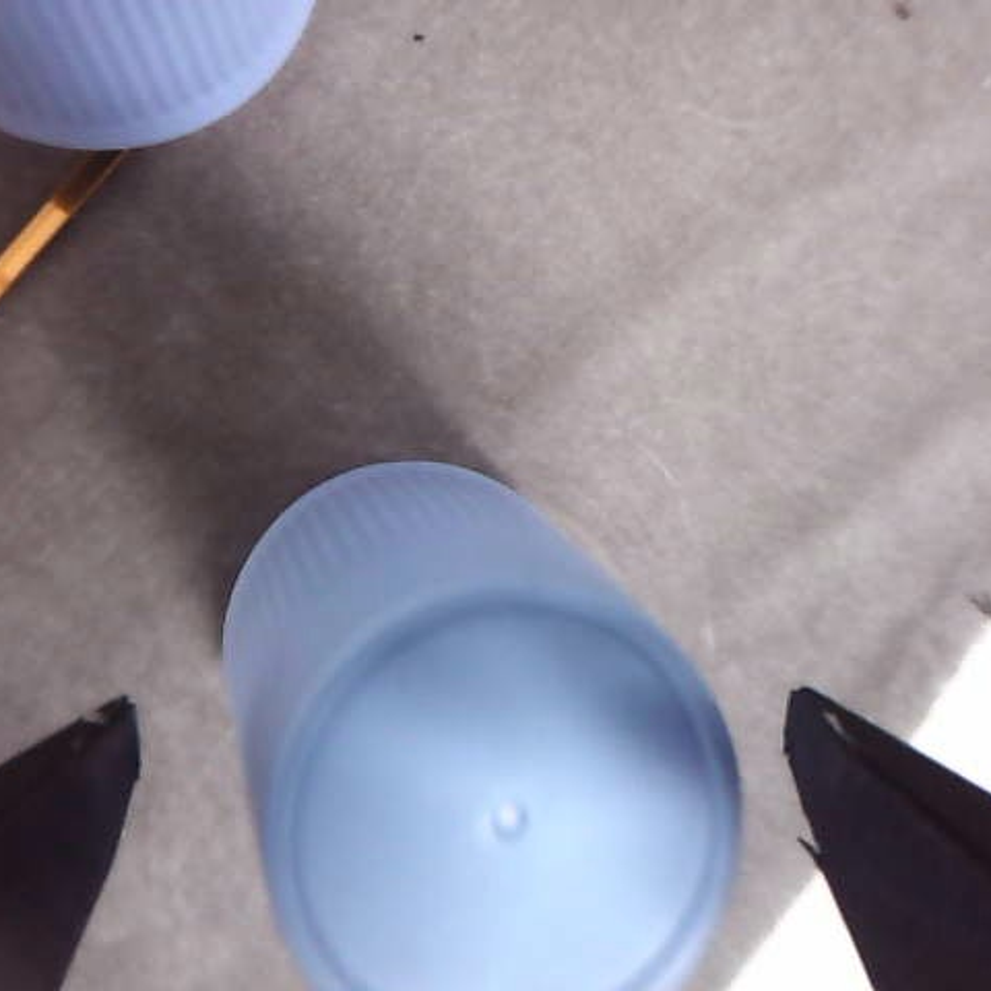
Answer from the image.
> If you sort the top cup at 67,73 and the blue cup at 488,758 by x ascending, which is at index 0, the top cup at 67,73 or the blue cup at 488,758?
the top cup
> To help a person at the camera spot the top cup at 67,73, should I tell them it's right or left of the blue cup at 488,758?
left
